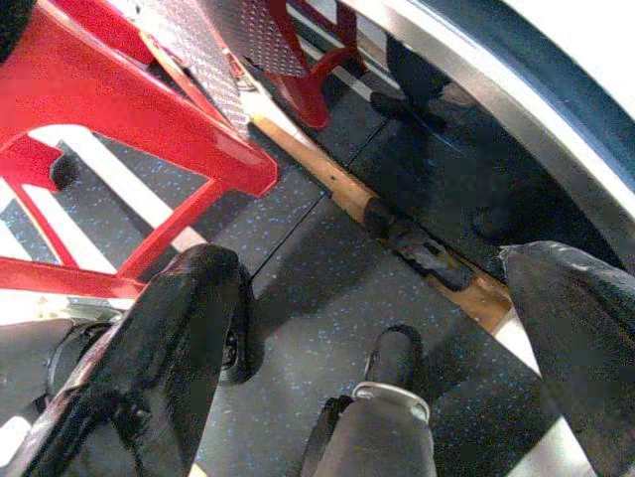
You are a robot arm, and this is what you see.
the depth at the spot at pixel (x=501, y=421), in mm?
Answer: Approx. 574 mm
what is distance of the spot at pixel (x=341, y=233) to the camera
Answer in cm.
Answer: Approx. 64.5 cm
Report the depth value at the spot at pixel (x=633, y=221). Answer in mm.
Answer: Approx. 138 mm
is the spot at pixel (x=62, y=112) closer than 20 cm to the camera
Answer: No
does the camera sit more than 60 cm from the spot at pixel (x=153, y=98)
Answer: No
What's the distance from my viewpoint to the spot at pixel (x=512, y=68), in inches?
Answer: Approx. 5.2 in
